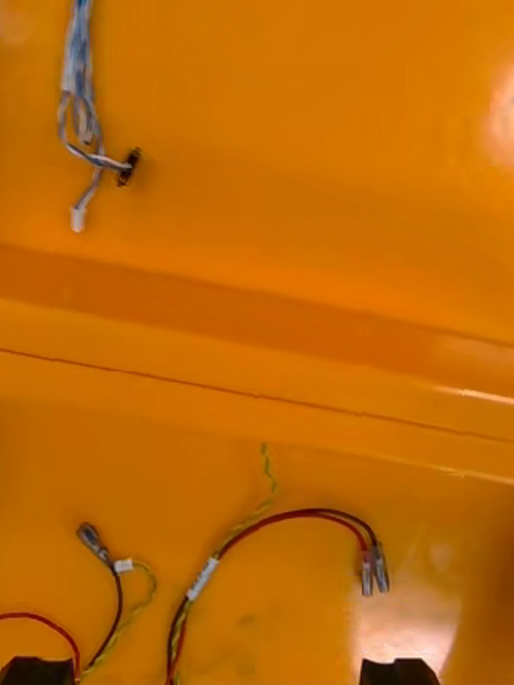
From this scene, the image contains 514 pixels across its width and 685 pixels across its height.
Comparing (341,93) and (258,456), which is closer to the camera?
(341,93)

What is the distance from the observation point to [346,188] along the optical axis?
0.24m

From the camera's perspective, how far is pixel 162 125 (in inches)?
8.93

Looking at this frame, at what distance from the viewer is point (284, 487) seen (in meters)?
0.27

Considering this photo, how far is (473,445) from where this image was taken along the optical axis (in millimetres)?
200

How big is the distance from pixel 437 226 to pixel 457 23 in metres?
0.07

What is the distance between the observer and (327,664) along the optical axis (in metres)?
0.30

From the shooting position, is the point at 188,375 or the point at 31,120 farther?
the point at 31,120

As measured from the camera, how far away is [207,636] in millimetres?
286

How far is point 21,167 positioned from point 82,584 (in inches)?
7.01

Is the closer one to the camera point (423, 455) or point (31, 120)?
point (423, 455)

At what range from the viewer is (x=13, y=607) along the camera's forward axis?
27.4 centimetres

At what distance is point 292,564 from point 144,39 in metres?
0.22

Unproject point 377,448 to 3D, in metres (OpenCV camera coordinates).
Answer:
(0.037, 0.033, 0.198)

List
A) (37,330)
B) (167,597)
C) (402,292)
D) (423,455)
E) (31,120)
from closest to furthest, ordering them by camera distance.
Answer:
(37,330)
(423,455)
(31,120)
(402,292)
(167,597)

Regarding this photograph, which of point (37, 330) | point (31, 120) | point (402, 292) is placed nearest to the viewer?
point (37, 330)

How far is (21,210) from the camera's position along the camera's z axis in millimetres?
230

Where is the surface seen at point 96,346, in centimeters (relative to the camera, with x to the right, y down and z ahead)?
(-4.7, 0.1, 18.2)

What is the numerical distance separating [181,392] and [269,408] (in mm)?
27

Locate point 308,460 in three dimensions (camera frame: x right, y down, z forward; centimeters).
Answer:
(2.1, 5.0, 26.7)

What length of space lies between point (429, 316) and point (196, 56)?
13.0 cm

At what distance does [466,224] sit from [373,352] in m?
0.07

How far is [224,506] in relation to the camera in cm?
26.9
